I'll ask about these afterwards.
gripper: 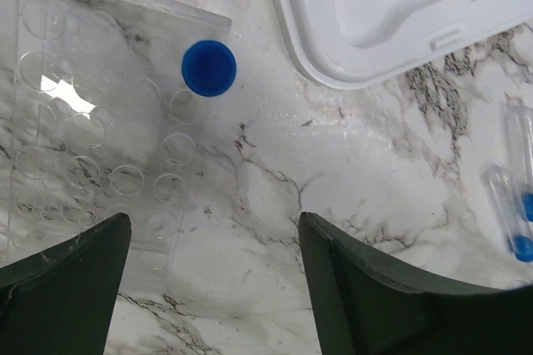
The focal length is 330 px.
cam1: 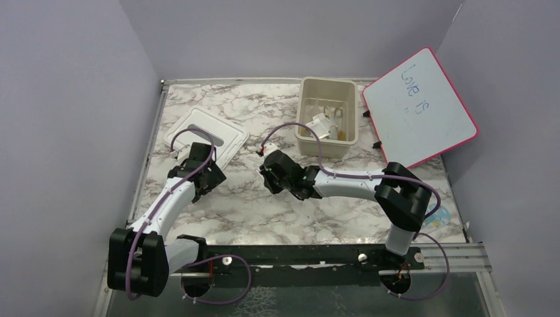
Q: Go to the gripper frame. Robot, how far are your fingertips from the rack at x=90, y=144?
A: 77 mm.
